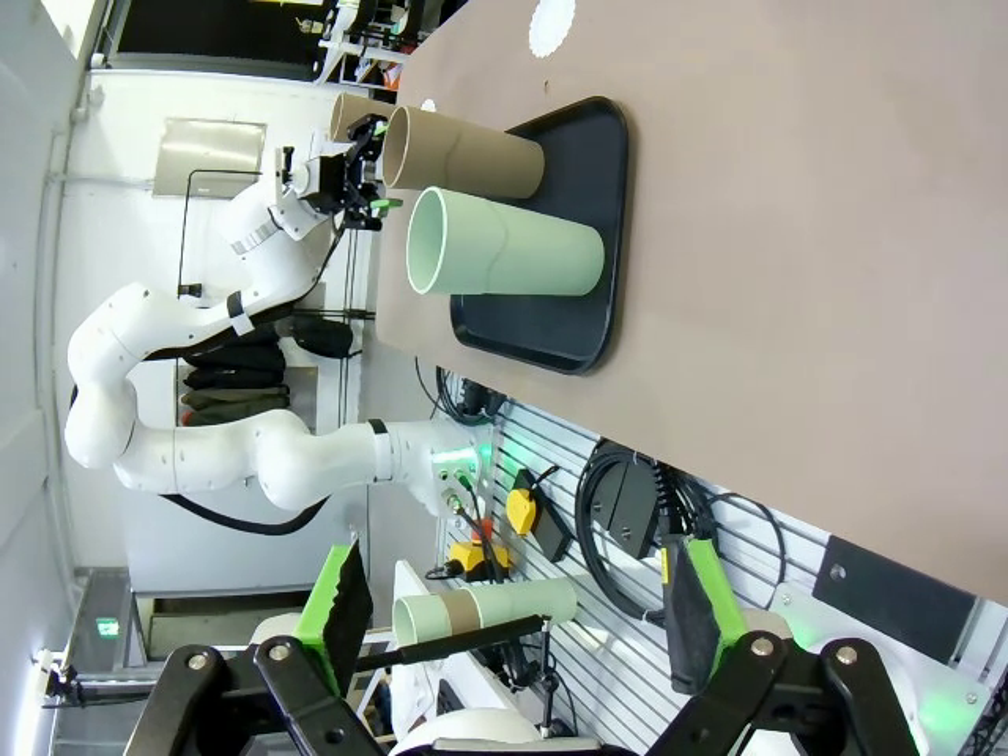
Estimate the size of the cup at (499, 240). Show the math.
True span: about 17.2 cm
Opposite edges: (408, 240), (602, 242)
Span in the image = sqrt((602 - 408)^2 + (242 - 240)^2) = 194 px
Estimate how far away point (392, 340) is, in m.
1.031
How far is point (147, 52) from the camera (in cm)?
307.4
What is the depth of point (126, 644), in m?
3.239
